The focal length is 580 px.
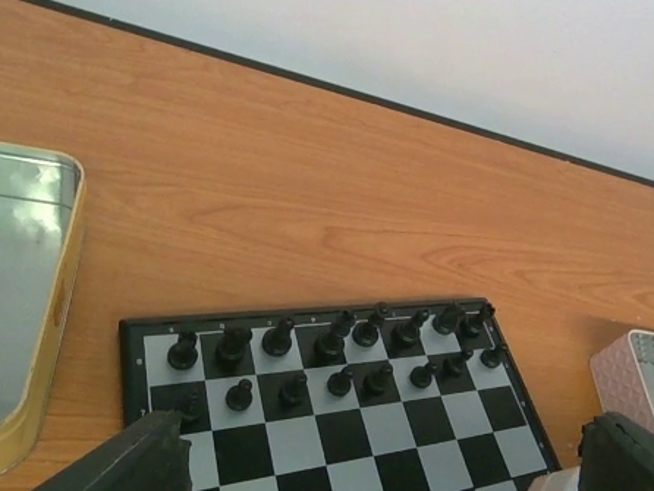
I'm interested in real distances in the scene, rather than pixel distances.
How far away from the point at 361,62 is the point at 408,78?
5.7cm

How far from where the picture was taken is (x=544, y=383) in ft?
1.483

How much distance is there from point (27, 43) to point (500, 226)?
1.485 feet

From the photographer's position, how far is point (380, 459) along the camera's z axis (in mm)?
355

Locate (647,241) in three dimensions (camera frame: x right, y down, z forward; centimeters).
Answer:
(36.5, -0.5, 62.2)

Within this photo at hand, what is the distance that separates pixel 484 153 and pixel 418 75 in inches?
4.45

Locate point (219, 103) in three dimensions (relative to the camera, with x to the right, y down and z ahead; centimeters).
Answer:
(-9.7, -13.0, 53.2)

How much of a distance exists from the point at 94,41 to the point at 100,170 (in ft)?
0.518

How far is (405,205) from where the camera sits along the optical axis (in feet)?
1.730

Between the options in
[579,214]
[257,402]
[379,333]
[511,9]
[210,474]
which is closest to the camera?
[210,474]

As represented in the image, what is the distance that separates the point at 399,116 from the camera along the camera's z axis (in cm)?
61.1

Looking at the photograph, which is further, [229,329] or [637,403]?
[637,403]

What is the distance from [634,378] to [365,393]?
218 millimetres

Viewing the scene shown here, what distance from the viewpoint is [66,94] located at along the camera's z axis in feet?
1.579

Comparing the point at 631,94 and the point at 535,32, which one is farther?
the point at 631,94

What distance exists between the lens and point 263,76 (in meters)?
0.576

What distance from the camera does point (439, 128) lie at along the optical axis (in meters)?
0.621

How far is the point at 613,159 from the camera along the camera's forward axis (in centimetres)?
72.0

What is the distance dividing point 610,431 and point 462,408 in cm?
33.2

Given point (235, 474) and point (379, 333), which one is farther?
point (379, 333)

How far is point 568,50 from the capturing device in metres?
0.597

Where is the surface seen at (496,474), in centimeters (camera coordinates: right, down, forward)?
(11.3, 15.2, 37.2)

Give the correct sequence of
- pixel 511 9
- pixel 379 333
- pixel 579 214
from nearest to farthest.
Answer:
pixel 379 333, pixel 511 9, pixel 579 214
